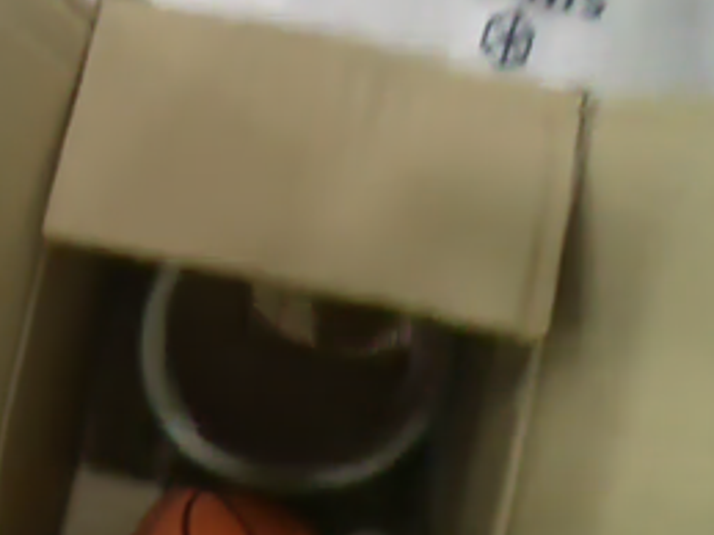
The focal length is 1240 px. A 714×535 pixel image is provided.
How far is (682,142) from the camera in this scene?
10.14 inches

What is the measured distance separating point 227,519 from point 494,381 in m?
0.097

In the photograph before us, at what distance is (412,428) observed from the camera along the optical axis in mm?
338

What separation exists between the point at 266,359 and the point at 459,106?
0.142 m

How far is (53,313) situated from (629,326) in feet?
0.419

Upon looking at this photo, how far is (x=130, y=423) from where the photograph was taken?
1.280 feet

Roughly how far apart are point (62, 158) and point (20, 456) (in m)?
0.077

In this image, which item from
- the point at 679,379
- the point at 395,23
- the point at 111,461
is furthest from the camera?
the point at 395,23

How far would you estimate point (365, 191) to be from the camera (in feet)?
0.846

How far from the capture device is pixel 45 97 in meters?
0.247

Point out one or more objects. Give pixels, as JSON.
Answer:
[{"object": "pale ring", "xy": [296, 384]}]

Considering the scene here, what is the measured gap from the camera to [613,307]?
0.836 feet

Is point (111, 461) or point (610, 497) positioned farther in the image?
point (111, 461)

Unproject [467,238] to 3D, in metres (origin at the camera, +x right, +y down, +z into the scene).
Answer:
(0.022, -0.006, 0.258)

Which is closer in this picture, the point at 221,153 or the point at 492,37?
the point at 221,153

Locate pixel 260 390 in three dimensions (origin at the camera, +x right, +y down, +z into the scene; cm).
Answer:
(-2.9, 3.7, 37.7)

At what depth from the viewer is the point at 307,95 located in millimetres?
260

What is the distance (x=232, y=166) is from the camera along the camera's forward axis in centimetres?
25.2
